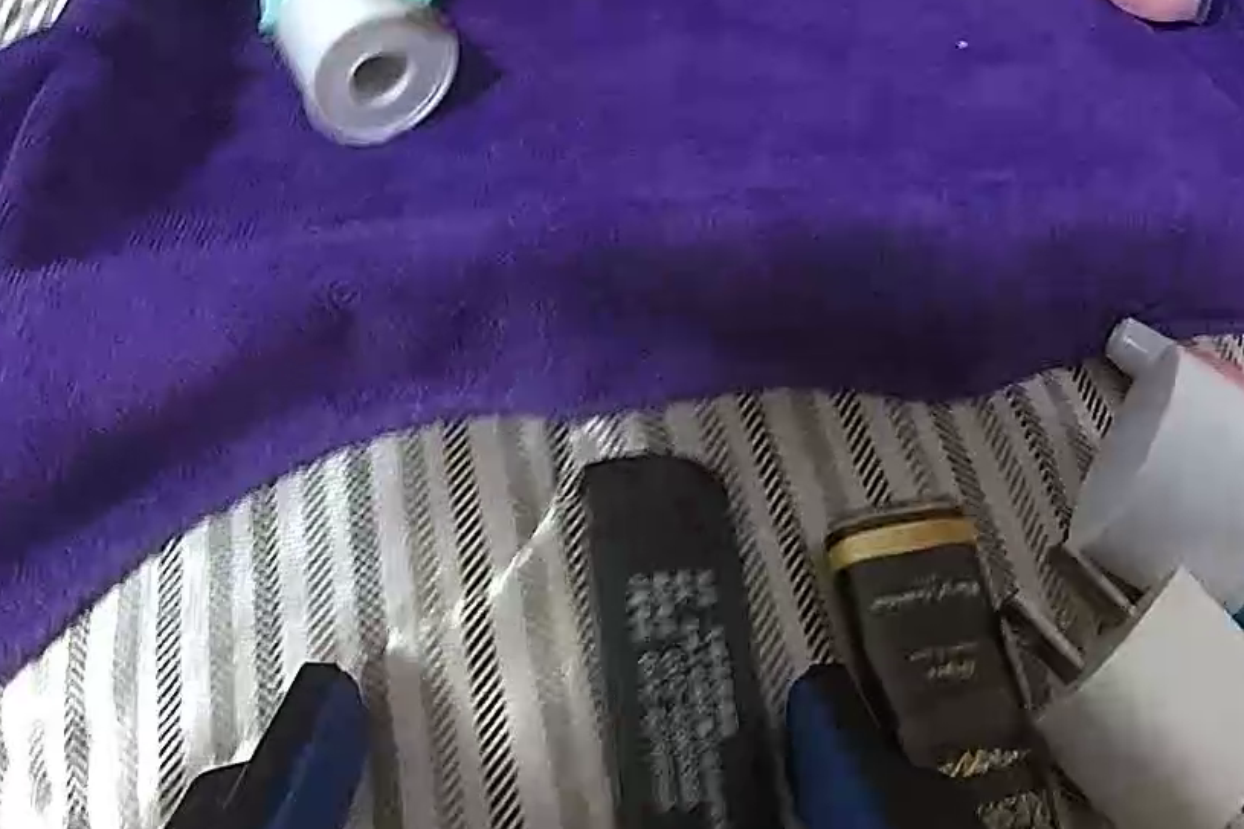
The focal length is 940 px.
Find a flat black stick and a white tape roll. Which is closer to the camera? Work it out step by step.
Flat black stick: pixel (689, 761), depth: about 11.1 cm
White tape roll: pixel (367, 66), depth: about 16.7 cm
Compare the depths: 11.1 < 16.7
Answer: flat black stick
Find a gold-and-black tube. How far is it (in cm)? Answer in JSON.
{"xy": [925, 638], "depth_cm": 11.9}
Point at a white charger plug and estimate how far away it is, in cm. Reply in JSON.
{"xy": [1162, 730], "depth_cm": 9.7}
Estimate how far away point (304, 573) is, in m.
0.135
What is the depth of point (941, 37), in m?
0.201
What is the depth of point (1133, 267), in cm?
13.3
